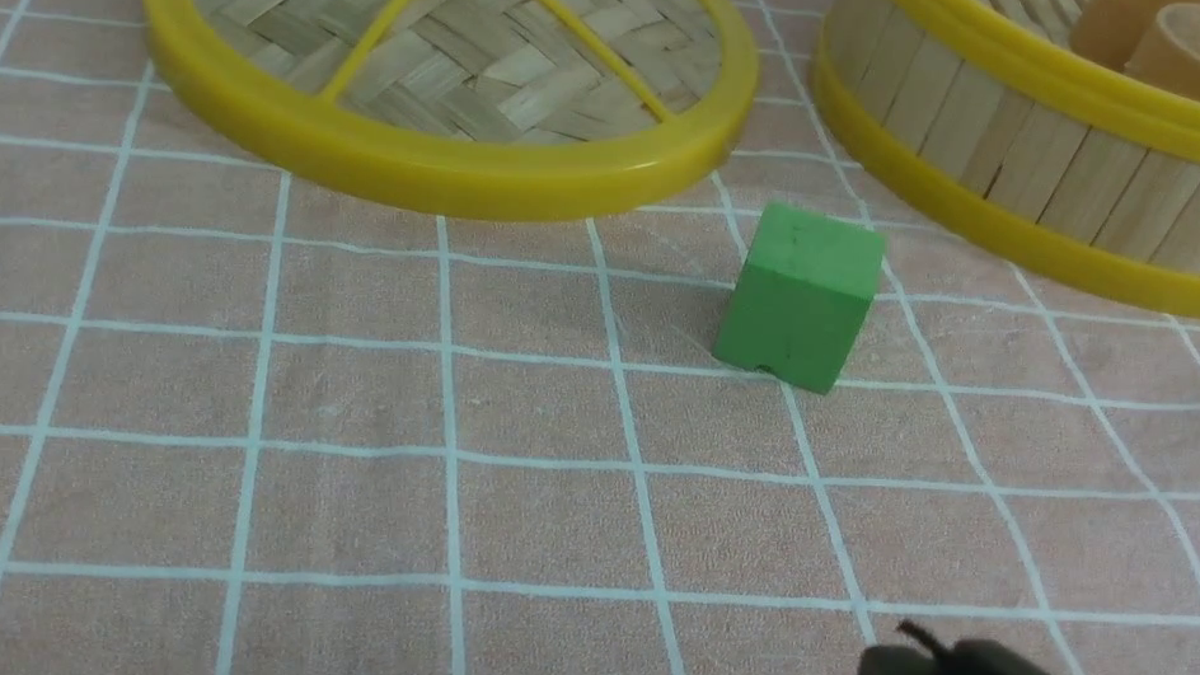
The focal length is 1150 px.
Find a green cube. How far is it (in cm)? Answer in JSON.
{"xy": [800, 298], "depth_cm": 31.2}
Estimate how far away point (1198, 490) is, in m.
0.325
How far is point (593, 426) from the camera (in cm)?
30.3
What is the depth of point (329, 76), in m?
0.361
